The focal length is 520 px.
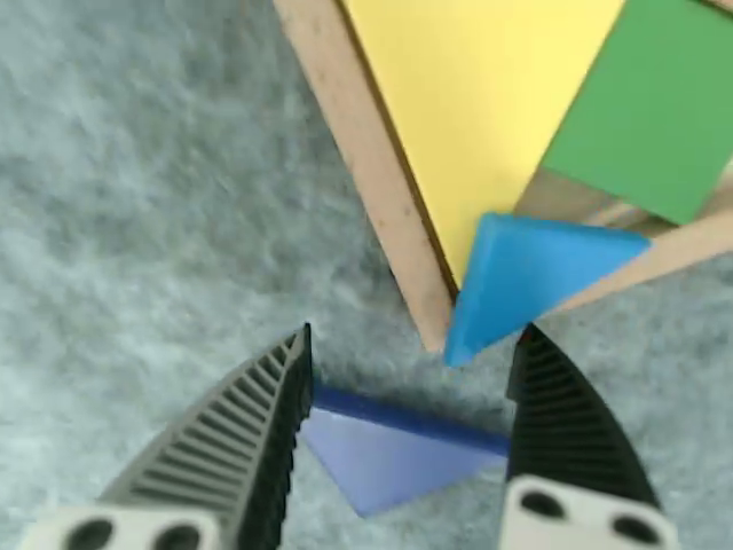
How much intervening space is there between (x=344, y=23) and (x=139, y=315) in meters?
0.079

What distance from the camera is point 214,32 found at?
0.310 ft

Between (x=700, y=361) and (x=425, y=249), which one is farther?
(x=700, y=361)

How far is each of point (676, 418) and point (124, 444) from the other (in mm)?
146

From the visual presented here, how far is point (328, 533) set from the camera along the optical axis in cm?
15.2

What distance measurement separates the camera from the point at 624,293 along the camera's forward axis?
0.120m

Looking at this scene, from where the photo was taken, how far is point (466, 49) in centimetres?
9.0

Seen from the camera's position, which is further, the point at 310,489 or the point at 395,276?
the point at 310,489

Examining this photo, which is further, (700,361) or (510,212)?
(700,361)

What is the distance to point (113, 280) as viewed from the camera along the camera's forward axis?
0.118m

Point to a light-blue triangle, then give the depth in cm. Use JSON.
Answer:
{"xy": [520, 282], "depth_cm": 9.7}

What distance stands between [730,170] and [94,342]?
0.144 m

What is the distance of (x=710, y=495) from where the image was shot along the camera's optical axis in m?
0.150

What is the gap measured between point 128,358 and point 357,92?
84mm

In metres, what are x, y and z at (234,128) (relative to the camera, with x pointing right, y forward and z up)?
(-0.023, 0.102, 0.027)

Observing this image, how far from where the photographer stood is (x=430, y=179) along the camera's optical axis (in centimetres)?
10.0

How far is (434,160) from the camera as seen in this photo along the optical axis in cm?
9.8

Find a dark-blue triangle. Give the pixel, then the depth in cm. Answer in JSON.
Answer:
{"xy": [384, 453], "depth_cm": 12.9}

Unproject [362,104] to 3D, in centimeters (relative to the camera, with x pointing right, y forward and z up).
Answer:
(0.1, 9.3, 2.9)
